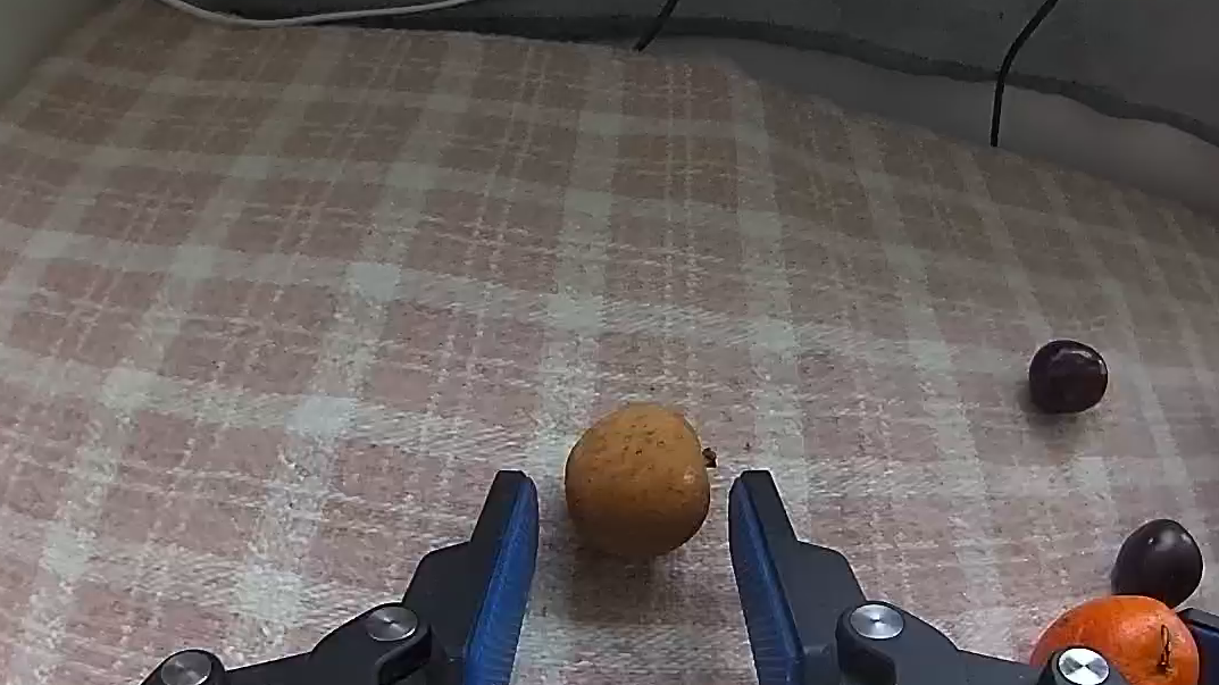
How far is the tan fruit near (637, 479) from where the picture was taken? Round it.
Roughly 12 cm.
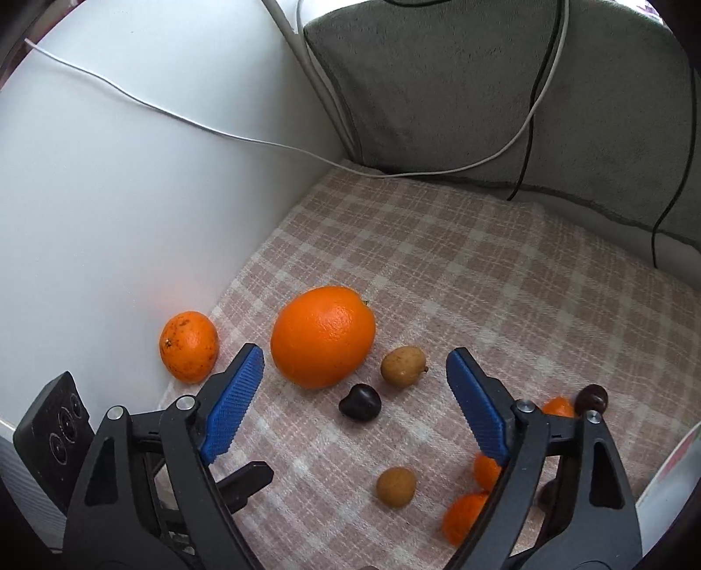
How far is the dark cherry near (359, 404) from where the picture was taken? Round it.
Roughly 16 cm.
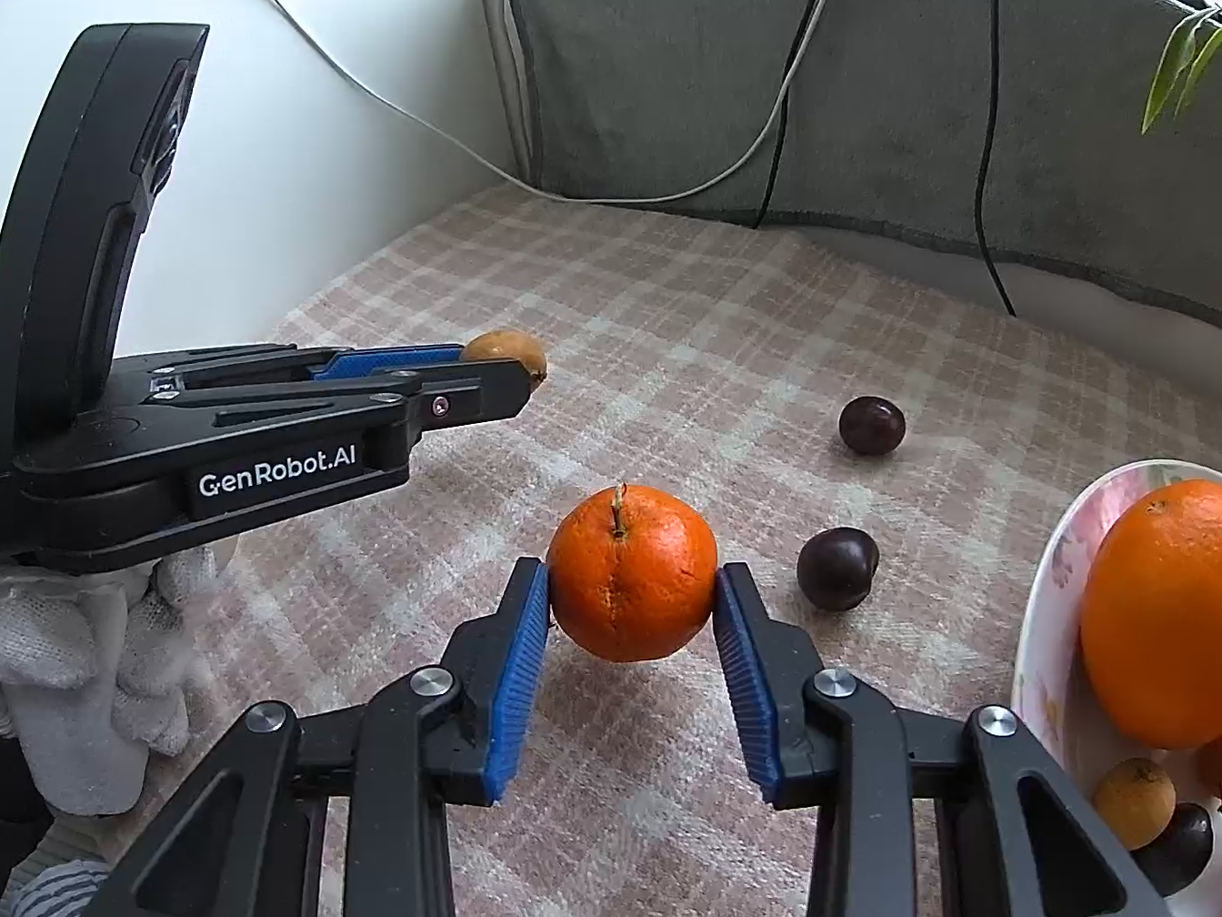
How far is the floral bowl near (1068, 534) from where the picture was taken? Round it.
Roughly 12 cm.
